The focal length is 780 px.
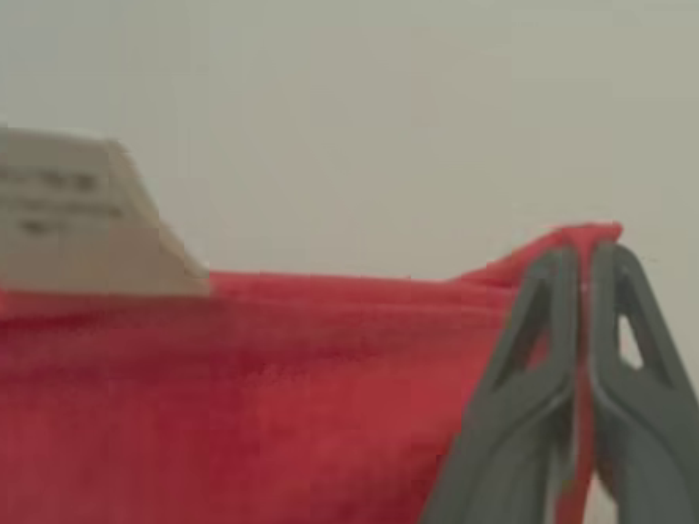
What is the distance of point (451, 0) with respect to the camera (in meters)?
0.330

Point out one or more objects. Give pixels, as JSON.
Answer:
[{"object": "garment", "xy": [0, 491]}, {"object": "white label", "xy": [32, 208]}]

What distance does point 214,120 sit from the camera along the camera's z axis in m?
0.361

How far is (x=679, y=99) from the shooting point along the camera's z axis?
0.302 meters

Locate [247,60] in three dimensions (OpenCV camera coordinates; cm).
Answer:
(-4.0, -8.5, 35.6)

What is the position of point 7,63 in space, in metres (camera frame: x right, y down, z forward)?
(-0.139, -0.085, 0.388)

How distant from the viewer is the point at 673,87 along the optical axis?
11.92 inches

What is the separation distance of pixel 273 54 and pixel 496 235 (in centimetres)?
12.1

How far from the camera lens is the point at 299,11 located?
0.349 m

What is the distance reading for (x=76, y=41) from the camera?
0.379 metres

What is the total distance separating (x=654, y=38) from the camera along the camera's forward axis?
30.5 cm

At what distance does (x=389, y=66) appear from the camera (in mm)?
339
